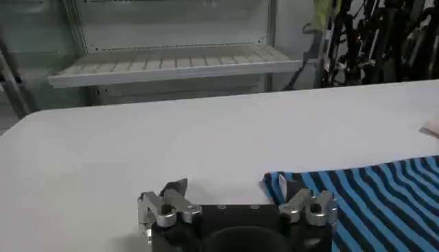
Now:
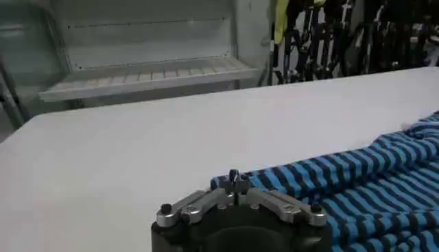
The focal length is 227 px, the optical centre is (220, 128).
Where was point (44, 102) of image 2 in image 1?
[54, 88]
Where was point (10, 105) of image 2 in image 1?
[13, 91]
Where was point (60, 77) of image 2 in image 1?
[73, 60]
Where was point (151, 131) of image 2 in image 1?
[190, 153]
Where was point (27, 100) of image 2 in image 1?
[33, 84]
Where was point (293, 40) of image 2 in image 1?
[344, 28]
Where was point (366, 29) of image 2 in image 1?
[434, 16]
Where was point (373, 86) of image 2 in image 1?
out of view
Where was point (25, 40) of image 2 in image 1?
[33, 14]
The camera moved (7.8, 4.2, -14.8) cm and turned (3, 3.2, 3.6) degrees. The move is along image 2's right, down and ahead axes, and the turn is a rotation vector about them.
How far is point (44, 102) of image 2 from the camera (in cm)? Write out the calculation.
Same point in image 1: (54, 88)
Lens distortion: small
With the camera's turn undone = (54, 88) rotated by (-3, -3.2, -3.6) degrees = (33, 110)
Disparity in x = 33 − 44 = -11 px
Pixels from centre = 33 − 220 = -187 px
Depth = (focal length × move right − pixels from centre × move ahead) / disparity = (227 × 7.8 − (-187) × (-14.8)) / (-11) = (1770.6 − 2767.6) / (-11) = -997 / (-11) = 90.6 cm
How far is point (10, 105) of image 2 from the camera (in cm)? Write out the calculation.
Same point in image 1: (13, 91)
Lens distortion: small
With the camera's turn undone = (13, 91) rotated by (-3, -3.2, -3.6) degrees = (-12, 115)
Disparity in x = -12 − 10 = -22 px
Pixels from centre = -12 − 220 = -232 px
Depth = (focal length × move right − pixels from centre × move ahead) / disparity = (227 × 7.8 − (-232) × (-14.8)) / (-22) = (1770.6 − 3433.6) / (-22) = -1663 / (-22) = 75.6 cm
